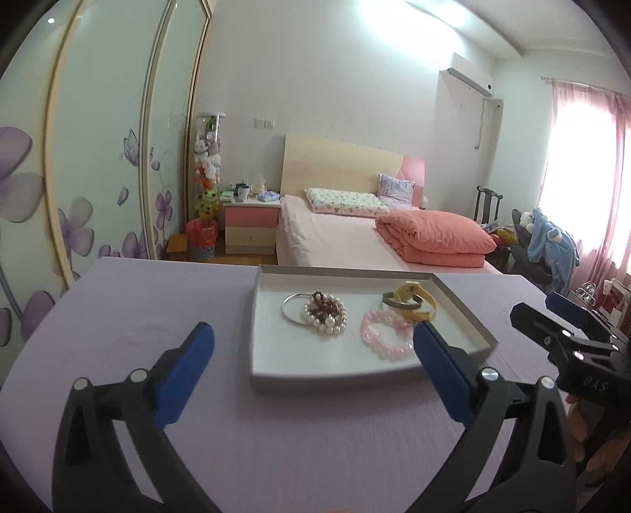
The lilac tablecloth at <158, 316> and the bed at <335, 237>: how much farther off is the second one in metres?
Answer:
Around 1.17 m deeper.
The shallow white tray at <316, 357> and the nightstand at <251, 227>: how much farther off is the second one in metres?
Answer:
Around 1.64 m deeper.
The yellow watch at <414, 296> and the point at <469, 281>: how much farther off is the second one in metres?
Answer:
Around 0.13 m deeper.
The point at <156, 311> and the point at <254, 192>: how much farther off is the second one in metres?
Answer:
Around 1.70 m deeper.
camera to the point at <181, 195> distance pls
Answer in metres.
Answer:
About 1.83 m from the camera.
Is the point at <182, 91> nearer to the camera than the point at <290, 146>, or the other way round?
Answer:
The point at <182, 91> is closest.
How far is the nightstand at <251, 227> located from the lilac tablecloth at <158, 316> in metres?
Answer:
Estimated: 1.69 m.
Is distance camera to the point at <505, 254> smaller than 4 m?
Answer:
yes
